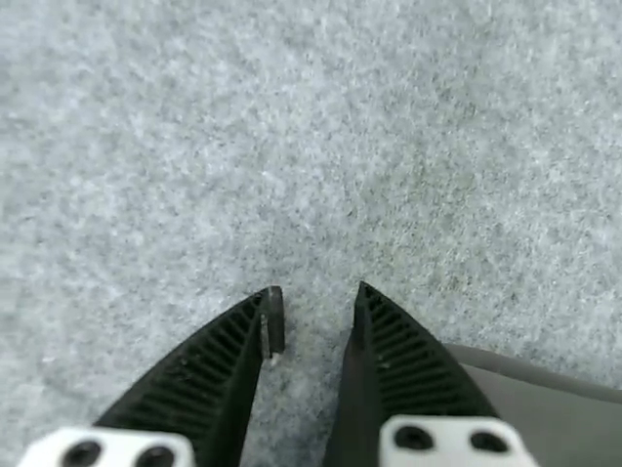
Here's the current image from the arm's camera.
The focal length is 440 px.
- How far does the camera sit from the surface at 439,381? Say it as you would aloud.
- nine centimetres
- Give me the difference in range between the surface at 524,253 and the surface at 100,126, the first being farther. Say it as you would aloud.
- four centimetres
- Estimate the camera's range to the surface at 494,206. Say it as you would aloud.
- fifteen centimetres
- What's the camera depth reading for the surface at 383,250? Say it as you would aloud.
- fourteen centimetres
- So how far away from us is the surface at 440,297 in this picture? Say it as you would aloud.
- fifteen centimetres
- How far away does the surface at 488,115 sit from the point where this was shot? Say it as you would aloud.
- fifteen centimetres
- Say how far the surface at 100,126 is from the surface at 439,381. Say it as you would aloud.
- eleven centimetres
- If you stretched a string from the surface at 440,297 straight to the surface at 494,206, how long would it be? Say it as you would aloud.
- four centimetres
